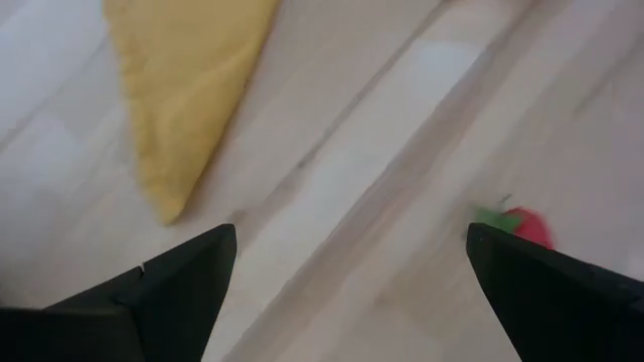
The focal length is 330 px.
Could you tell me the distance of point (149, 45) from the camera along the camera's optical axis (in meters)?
0.242

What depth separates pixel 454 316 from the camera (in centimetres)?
18.4

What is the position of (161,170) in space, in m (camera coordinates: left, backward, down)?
(0.105, -0.209, -0.009)

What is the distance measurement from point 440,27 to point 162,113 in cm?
19.7

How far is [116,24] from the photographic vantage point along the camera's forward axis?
253 mm

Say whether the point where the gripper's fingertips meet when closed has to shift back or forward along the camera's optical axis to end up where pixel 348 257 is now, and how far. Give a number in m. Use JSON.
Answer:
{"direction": "forward", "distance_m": 0.088}

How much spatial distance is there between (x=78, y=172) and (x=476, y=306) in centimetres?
27.8

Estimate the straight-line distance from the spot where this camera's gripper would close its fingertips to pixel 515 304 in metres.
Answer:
0.049

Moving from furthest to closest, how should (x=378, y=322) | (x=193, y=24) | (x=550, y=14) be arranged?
(x=193, y=24) → (x=550, y=14) → (x=378, y=322)

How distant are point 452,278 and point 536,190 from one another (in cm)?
7.3

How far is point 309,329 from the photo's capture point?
192 mm

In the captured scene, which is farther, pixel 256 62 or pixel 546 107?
pixel 256 62

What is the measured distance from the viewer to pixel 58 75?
9.93 inches

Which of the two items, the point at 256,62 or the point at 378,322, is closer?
the point at 378,322

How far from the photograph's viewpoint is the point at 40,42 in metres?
0.262

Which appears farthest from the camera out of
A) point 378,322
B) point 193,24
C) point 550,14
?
point 193,24

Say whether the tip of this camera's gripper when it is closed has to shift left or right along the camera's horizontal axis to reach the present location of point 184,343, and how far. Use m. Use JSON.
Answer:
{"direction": "left", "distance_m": 0.043}

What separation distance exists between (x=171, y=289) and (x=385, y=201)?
0.150 m

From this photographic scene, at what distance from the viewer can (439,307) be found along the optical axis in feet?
0.611

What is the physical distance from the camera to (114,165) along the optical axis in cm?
22.9

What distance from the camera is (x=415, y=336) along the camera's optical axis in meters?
0.184

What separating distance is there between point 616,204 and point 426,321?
12.9 centimetres

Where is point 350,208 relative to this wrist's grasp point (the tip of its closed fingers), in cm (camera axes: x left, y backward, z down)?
(-0.6, -9.4, -0.4)

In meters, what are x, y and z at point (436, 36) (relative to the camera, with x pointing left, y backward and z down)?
(-0.076, -0.221, -0.101)

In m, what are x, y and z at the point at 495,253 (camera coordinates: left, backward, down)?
(-0.048, -0.091, 0.020)

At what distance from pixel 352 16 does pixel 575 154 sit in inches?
6.71

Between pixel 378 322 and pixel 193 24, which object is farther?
pixel 193 24
